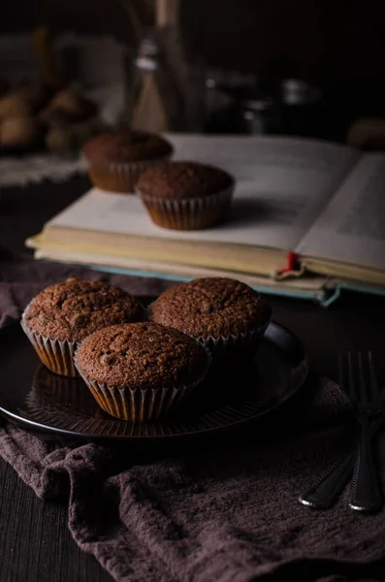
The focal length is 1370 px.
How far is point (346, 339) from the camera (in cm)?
85.3
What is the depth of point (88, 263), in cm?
96.8
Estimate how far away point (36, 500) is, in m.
0.682
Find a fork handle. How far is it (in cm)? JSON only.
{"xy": [366, 476], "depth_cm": 68.5}
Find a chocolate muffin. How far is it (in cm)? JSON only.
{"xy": [141, 369], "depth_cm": 70.5}
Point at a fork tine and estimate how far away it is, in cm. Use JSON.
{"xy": [373, 379], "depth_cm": 78.1}
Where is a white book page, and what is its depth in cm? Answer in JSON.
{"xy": [257, 202], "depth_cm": 102.8}
